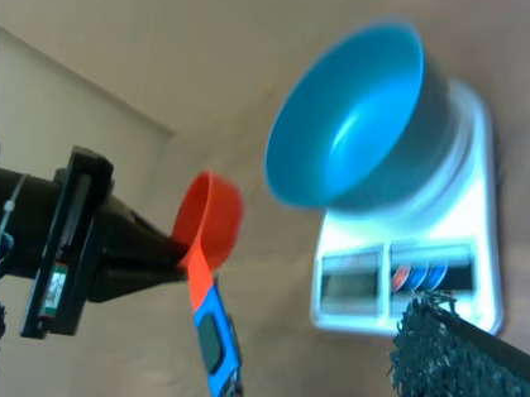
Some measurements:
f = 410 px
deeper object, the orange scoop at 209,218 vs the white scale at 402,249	the white scale
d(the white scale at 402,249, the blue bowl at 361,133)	5 inches
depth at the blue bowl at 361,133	15 inches
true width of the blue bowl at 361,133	6 inches
